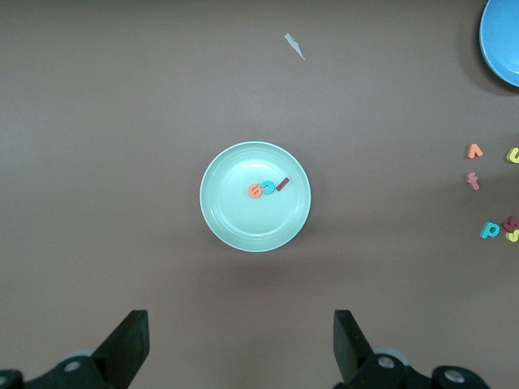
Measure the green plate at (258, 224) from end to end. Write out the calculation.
Real span ≈ 19.6 cm
Edge pixels: (199, 196), (310, 196)
Span in pixels = 310 - 199 = 111 px
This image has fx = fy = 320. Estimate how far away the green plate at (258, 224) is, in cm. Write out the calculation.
Depth = focal length * real span / span in pixels = 320 * 19.6 / 111 = 56.5 cm
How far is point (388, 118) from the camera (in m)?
0.56
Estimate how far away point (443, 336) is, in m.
0.60
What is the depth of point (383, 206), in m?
0.57
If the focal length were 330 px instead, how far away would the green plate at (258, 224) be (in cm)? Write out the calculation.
Depth = focal length * real span / span in pixels = 330 * 19.6 / 111 = 58.3 cm
